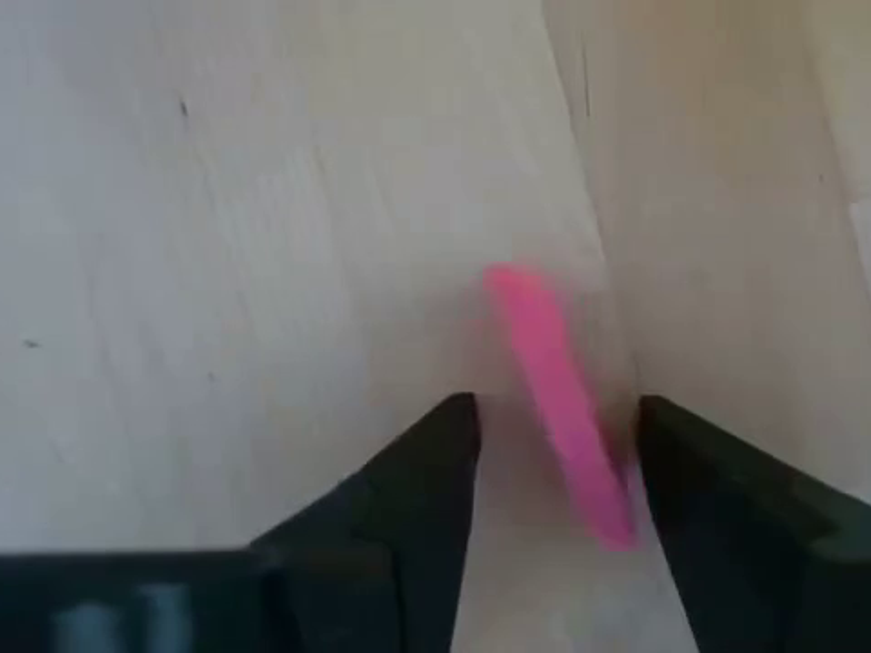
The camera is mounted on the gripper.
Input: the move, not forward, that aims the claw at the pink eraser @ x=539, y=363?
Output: left: 0.006 m, then up: 0.016 m
